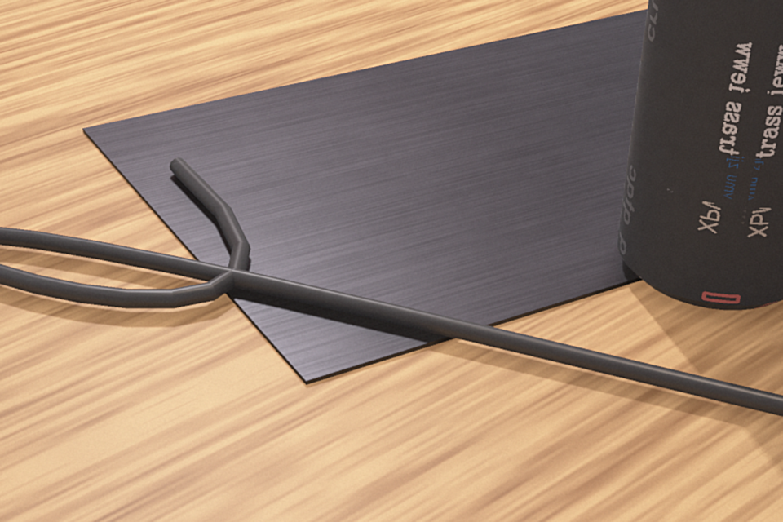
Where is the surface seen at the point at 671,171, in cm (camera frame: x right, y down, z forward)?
(9.6, -3.1, 52.1)

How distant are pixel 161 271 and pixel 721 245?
19.9cm

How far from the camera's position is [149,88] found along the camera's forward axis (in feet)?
2.256

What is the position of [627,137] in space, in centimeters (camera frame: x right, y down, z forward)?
(10.2, -5.3, 65.8)

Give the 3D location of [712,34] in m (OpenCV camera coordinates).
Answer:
(0.103, -0.073, 0.489)

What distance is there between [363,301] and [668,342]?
0.351ft

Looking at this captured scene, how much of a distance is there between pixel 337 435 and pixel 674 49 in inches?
6.62

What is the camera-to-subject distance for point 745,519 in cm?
45.1

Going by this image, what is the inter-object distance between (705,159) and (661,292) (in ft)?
0.202

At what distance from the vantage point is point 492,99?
27.02 inches

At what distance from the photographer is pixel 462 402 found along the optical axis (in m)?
0.495

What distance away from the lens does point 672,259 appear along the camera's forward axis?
53.5 centimetres

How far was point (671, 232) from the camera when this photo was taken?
531 mm

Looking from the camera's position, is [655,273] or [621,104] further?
[621,104]

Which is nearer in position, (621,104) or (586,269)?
(586,269)

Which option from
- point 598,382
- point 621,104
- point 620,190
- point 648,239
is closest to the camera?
point 598,382

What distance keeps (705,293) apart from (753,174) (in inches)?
1.94

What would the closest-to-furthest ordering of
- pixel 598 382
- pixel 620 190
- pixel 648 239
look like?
pixel 598 382
pixel 648 239
pixel 620 190

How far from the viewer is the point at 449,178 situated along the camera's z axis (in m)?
0.621

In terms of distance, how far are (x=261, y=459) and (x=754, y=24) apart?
206 millimetres

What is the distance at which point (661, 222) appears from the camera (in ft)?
1.746

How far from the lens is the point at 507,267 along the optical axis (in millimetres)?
564

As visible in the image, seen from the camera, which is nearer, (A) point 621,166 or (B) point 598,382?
(B) point 598,382
